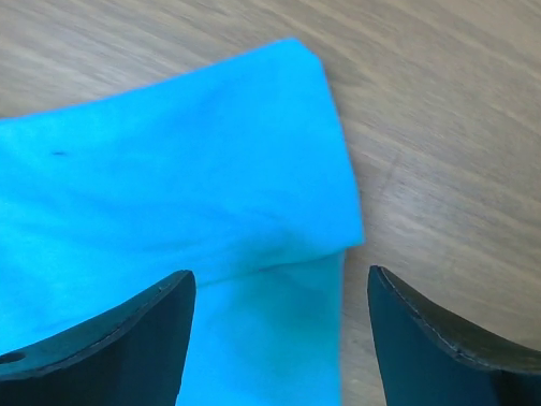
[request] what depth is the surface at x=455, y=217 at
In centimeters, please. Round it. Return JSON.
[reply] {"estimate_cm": 18}
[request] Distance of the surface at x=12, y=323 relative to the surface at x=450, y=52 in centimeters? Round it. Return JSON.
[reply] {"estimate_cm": 23}
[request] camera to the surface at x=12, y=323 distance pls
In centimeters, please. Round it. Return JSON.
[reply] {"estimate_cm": 20}
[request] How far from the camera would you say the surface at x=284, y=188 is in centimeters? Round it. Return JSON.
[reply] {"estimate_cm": 18}
